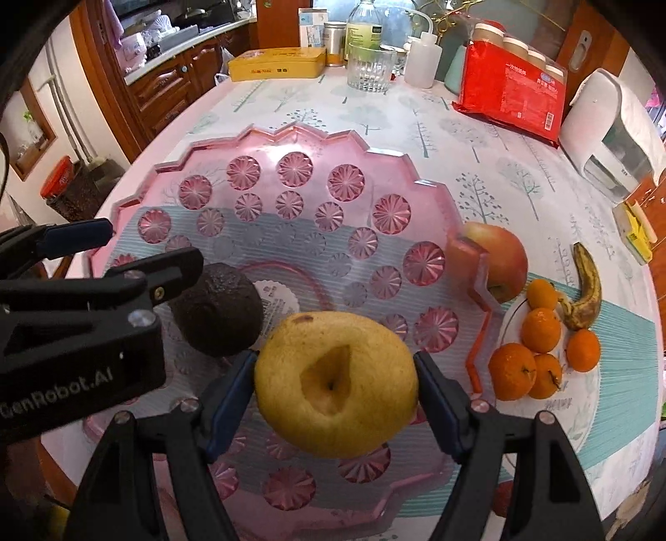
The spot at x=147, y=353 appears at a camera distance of five centimetres.
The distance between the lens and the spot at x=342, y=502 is nine centimetres.
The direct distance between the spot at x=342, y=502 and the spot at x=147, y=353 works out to eleven centimetres.
